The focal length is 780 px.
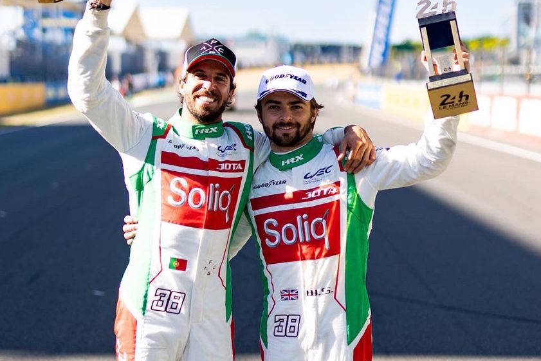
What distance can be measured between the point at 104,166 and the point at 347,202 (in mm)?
11471

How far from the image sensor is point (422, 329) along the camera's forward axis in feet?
17.3

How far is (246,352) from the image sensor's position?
16.0 ft

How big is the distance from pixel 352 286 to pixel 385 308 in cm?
295

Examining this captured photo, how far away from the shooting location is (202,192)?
2.89m

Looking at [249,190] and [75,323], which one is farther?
[75,323]

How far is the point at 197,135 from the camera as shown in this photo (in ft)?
9.64

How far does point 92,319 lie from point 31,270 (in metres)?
1.47

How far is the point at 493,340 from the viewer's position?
5031mm

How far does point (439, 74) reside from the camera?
2801mm

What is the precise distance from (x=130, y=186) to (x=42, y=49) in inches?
1589

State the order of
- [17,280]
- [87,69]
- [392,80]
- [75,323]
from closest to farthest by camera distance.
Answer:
1. [87,69]
2. [75,323]
3. [17,280]
4. [392,80]

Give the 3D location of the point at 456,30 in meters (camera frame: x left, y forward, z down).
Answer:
(-0.66, 2.75, -0.53)

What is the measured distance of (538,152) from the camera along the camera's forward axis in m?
16.3

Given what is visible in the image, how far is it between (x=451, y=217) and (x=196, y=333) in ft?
22.9

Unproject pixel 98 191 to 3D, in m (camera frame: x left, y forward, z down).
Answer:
(2.42, 10.99, 0.15)

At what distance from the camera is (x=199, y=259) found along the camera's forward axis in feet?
9.40

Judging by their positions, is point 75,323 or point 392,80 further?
point 392,80

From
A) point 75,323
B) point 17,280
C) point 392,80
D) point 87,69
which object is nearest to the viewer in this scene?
point 87,69

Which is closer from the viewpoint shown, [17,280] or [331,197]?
[331,197]

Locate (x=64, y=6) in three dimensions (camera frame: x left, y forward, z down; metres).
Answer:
(13.33, 50.13, -11.26)

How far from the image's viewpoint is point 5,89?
32853 mm

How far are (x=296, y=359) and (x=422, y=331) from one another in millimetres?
2665
